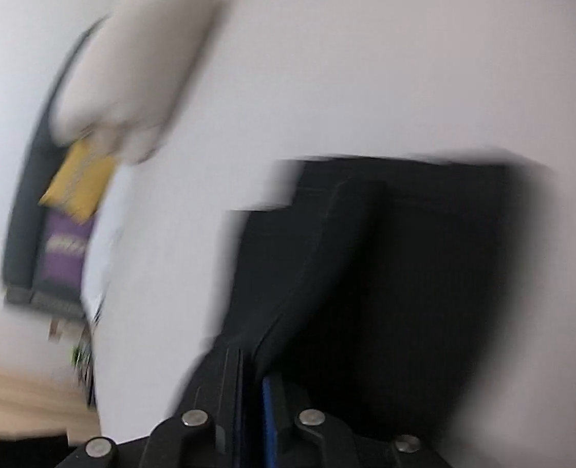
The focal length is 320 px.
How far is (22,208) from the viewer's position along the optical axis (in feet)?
4.249

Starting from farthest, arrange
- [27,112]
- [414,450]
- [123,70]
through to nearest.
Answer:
[27,112], [123,70], [414,450]

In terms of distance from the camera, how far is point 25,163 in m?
1.268

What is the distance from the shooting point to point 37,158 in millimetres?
1303

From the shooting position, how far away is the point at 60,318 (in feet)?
4.864

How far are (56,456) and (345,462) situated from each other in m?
1.592

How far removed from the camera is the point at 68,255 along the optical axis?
1314mm

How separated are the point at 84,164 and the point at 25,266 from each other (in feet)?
2.346

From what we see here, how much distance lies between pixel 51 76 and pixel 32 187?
66.4cm

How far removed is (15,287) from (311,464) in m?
2.026

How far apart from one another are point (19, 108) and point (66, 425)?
1.844 m

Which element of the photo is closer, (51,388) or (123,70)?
(123,70)

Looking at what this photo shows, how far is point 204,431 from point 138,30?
88.9 cm

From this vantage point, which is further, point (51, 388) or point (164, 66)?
point (51, 388)

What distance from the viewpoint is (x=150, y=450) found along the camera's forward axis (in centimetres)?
5.3

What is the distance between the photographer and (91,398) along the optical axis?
4.763 ft

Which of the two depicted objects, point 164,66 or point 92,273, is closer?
point 164,66

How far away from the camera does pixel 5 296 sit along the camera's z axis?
4.168 feet

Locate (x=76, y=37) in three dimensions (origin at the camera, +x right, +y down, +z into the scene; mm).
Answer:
(-1165, -1227, 1278)

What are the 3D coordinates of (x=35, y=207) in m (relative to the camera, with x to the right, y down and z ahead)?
(-1.381, -0.195, 1.340)

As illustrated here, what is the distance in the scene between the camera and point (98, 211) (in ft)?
4.390

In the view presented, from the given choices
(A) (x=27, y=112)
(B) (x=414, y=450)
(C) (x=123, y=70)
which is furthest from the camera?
(A) (x=27, y=112)

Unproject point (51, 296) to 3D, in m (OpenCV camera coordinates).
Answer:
(-1.381, 0.332, 1.444)
